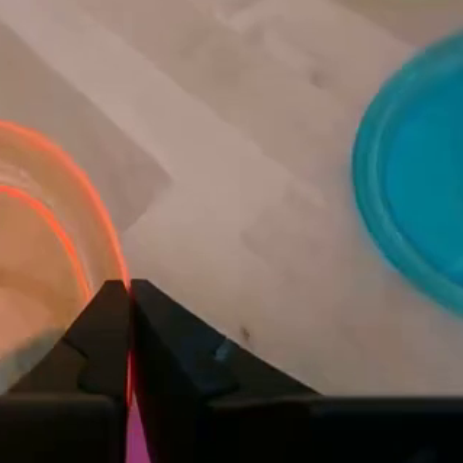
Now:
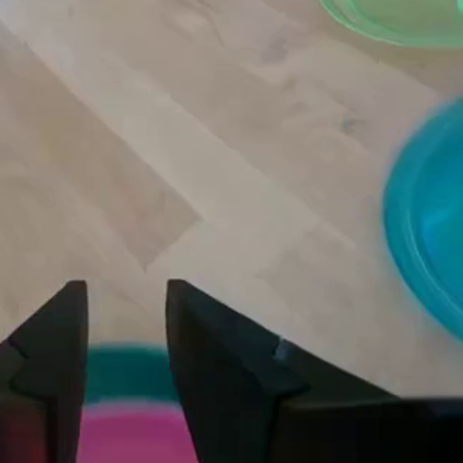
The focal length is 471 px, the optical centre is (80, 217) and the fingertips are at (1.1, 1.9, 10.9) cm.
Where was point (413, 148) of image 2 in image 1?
[379, 102]
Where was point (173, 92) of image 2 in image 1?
[135, 40]
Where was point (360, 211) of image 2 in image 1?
[329, 166]
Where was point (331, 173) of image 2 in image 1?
[302, 128]
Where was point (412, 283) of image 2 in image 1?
[377, 236]
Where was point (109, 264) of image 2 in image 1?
[83, 232]
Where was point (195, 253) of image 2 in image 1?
[170, 216]
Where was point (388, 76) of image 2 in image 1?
[355, 24]
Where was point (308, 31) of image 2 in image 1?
out of view
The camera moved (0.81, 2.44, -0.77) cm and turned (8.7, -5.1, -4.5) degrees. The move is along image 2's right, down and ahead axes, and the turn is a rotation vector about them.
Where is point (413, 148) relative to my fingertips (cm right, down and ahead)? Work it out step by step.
In image 1: (379, 102)
Lens distortion: small
Corrected for the turn = (379, 102) rotated by (-8.7, 5.1, 4.5) degrees = (440, 197)
Parallax in y = 197 − 148 = 49 px
Pixels from centre = 197 − 217 = -20 px
Depth = (focal length × move down − pixels from centre × move ahead) / parallax = (471 × 2.44 − (-20) × (-0.77)) / 49 = (1149.24 − 15.4) / 49 = 1133.84 / 49 = 23.1 cm
Right of the camera ≈ 16.5 cm
Down from the camera ≈ -3.4 cm
From the fingertips = (right, down, depth) − fingertips = (16.5, -3.4, 23.1) − (1.1, 1.9, 10.9) = (15.4, -5.3, 12.2) cm
If I closed now, would that point be between the fingertips? no
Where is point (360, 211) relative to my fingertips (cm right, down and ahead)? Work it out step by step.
In image 1: (329, 166)
Lens distortion: small
Corrected for the turn = (329, 166) rotated by (-8.7, 5.1, 4.5) degrees = (386, 259)
Parallax in y = 259 − 211 = 48 px
Pixels from centre = 259 − 217 = 42 px
Depth = (focal length × move down − pixels from centre × move ahead) / parallax = (471 × 2.44 − 42 × (-0.77)) / 48 = (1149.24 − (-32.34)) / 48 = 1181.58 / 48 = 24.6 cm
Right of the camera ≈ 14.8 cm
Down from the camera ≈ -0.3 cm
From the fingertips = (right, down, depth) − fingertips = (14.8, -0.3, 24.6) − (1.1, 1.9, 10.9) = (13.7, -2.2, 13.7) cm
If I closed now, would that point be between the fingertips? no
